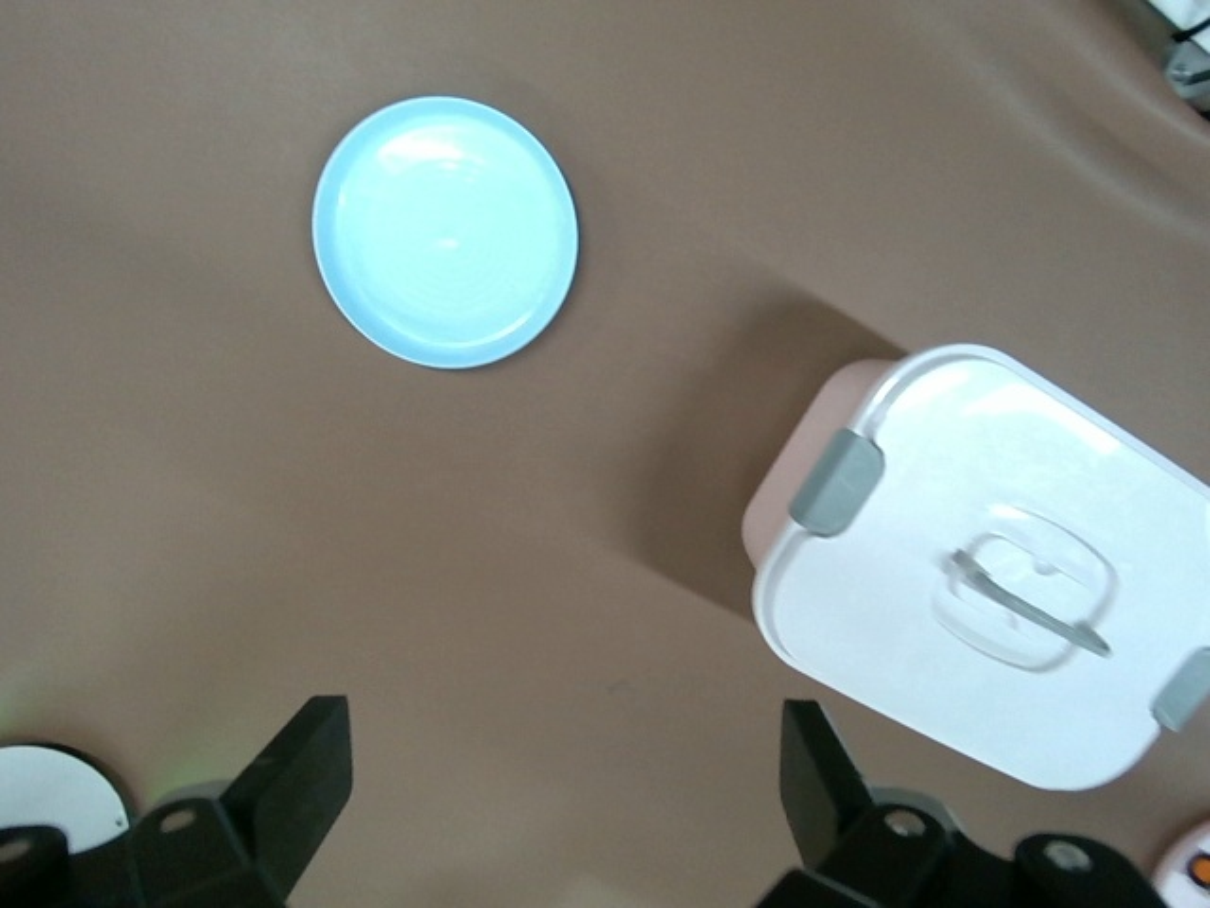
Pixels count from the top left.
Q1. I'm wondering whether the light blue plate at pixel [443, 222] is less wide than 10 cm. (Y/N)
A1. N

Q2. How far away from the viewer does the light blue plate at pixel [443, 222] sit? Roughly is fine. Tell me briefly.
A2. The distance between the lens and the light blue plate at pixel [443, 222] is 21 in.

